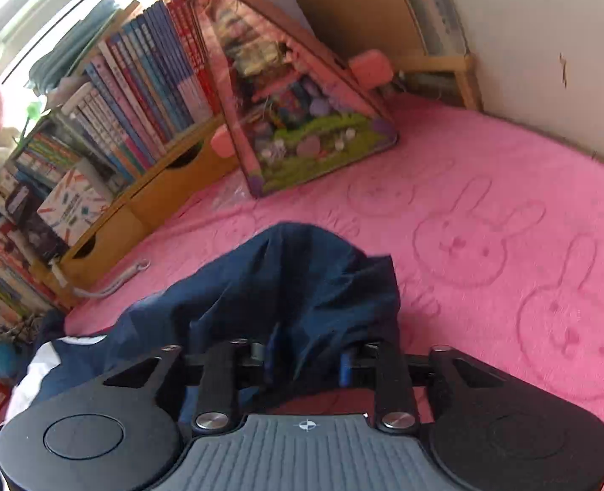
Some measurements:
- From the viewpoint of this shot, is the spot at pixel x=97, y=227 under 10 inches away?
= Nope
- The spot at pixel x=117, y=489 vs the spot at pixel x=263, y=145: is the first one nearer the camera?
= Yep
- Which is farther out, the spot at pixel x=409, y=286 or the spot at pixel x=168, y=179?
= spot at pixel x=168, y=179
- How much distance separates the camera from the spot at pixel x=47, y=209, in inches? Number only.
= 15.5
